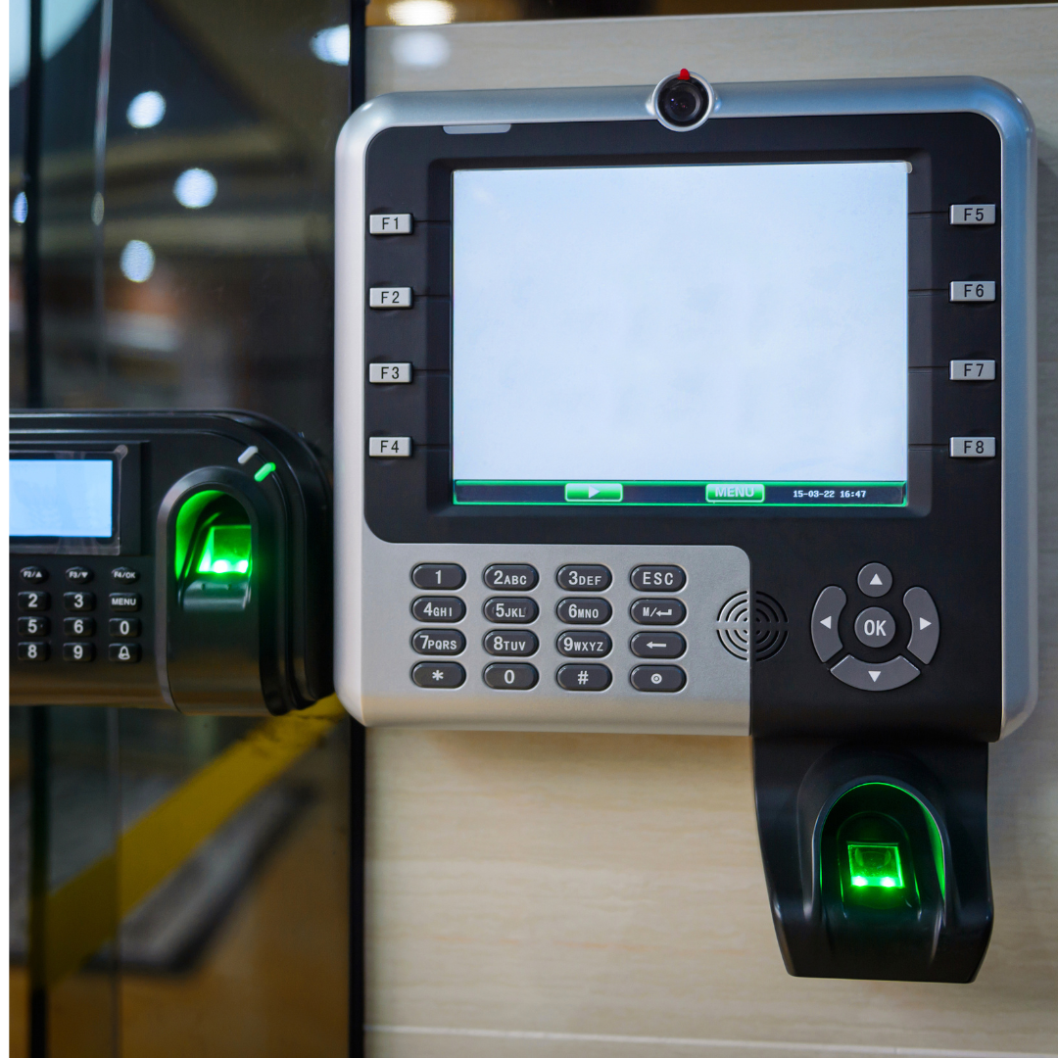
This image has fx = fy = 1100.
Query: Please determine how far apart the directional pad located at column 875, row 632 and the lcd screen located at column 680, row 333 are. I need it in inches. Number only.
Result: 5.0
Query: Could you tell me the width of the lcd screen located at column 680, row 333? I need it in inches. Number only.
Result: 6.4
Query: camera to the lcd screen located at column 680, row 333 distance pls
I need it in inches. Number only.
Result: 15.7
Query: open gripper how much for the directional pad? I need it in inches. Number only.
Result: 1.8
